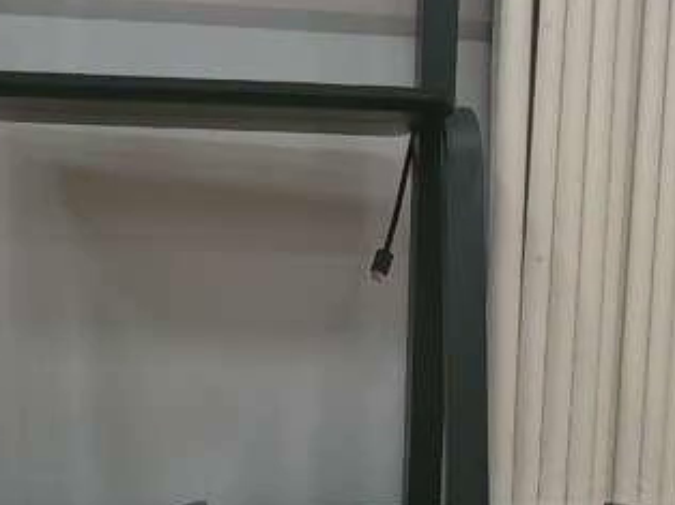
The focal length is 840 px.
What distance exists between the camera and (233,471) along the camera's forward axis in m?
1.086

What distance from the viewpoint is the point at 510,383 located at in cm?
98.7

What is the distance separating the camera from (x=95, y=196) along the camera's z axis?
1.038 meters

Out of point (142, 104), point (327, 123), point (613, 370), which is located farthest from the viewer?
point (613, 370)

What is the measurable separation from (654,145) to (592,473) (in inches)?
15.96

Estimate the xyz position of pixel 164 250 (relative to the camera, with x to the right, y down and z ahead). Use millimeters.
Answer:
(-213, -1, 1056)

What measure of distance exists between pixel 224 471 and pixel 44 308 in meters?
0.306

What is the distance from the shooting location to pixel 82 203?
1036 mm

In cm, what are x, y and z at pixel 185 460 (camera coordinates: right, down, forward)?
(-19.5, 27.0, 107.6)

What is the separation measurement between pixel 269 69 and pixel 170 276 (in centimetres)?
28.2

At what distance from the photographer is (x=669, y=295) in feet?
3.339

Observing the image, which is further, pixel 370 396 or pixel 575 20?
pixel 370 396

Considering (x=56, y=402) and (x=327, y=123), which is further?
(x=56, y=402)

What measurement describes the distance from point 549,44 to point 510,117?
9.2 centimetres

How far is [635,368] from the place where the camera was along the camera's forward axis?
1.016 metres

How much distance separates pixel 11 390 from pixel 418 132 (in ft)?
1.913

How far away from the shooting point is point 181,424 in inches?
42.22

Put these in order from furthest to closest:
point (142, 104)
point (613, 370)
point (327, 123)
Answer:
1. point (613, 370)
2. point (327, 123)
3. point (142, 104)

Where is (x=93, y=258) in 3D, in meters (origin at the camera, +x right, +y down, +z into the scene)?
(-0.297, 0.010, 1.043)

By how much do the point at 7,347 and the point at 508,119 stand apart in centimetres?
66.1

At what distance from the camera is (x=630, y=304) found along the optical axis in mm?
1011

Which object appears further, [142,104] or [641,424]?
[641,424]

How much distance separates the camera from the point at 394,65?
1092mm
